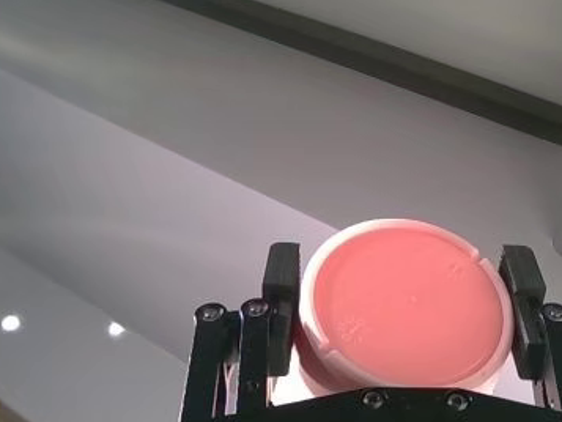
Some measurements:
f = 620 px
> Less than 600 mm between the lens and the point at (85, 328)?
no
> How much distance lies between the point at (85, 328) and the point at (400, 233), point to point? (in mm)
1324 mm
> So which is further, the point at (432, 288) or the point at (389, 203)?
the point at (389, 203)
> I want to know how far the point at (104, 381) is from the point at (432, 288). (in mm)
1242 mm
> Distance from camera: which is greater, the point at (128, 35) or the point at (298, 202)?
the point at (128, 35)
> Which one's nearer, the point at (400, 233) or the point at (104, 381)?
the point at (400, 233)
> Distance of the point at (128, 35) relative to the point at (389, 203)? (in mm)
629 mm
